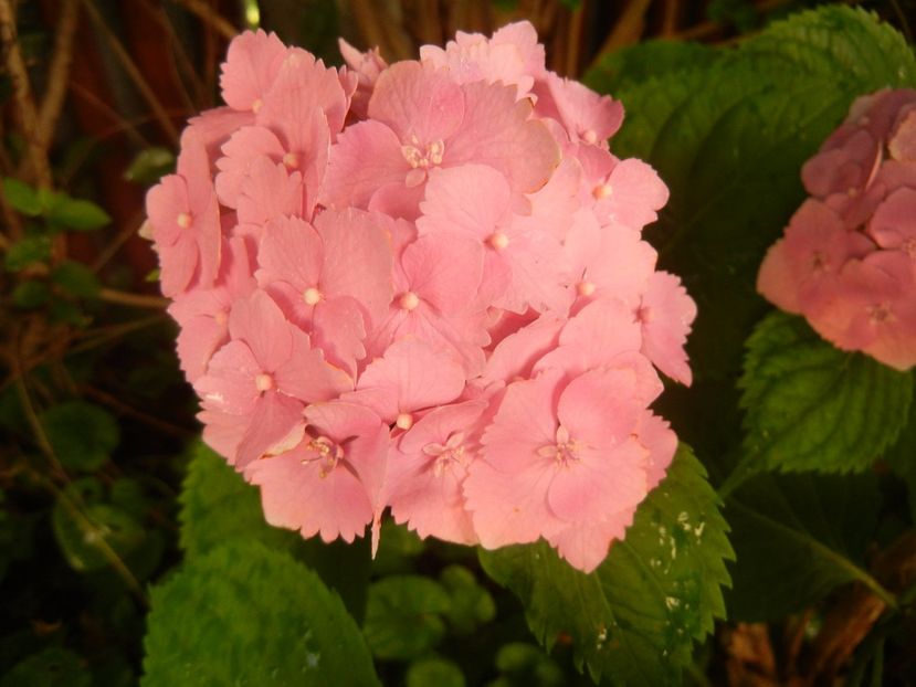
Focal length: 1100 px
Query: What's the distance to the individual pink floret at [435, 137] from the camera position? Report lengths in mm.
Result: roughly 241 mm
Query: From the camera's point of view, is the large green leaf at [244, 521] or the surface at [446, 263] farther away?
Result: the large green leaf at [244, 521]
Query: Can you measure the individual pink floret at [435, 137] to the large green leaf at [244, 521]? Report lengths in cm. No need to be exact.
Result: roughly 13 cm
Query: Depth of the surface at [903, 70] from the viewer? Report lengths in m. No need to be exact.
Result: roughly 0.32 m
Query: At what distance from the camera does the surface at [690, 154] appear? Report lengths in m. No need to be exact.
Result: roughly 0.33 m
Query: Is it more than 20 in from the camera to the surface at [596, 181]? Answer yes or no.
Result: no
